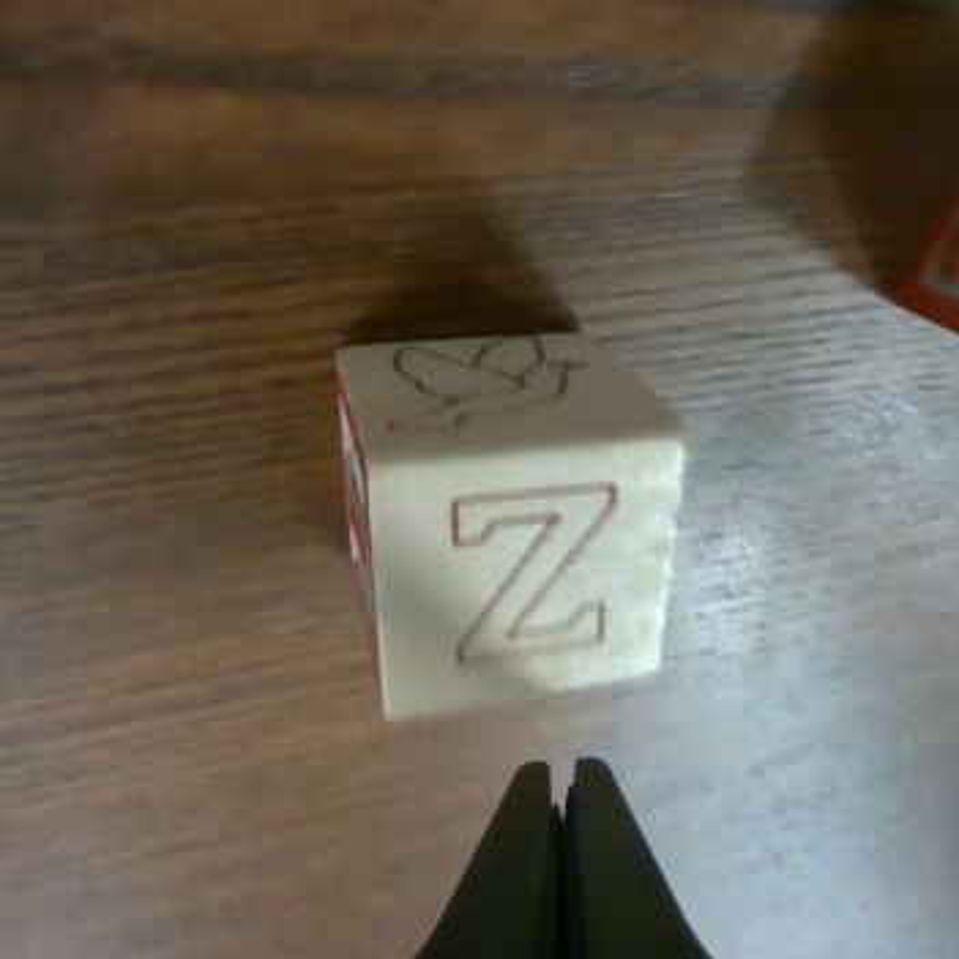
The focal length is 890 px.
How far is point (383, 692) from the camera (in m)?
0.088
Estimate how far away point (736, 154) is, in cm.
10.4
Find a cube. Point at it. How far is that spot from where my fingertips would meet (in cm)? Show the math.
Where the fingertips would meet: pixel (561, 808), depth ≈ 9.5 cm
Cube: pixel (509, 438), depth ≈ 8.1 cm
Ahead = object depth − fingertip depth = 8.1 − 9.5 = -1.4 cm
Right of the fingertips ≈ -0.5 cm
Down from the fingertips ≈ -3.9 cm
Distance = √(ahead² + right² + down²) = √((-1.4)² + (-0.5)² + (-3.9)²) = 4.2 cm
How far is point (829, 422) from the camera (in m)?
0.127
